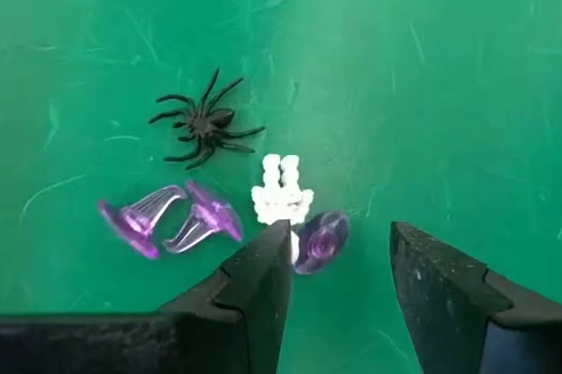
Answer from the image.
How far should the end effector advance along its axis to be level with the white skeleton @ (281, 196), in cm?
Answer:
1.3
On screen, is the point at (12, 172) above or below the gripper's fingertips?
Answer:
above
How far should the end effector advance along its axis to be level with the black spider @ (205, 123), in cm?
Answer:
2.2
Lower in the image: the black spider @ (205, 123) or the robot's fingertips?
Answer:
the robot's fingertips
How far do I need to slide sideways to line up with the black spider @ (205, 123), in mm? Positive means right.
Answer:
-44
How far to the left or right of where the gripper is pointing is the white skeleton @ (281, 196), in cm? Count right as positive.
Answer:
-1.9
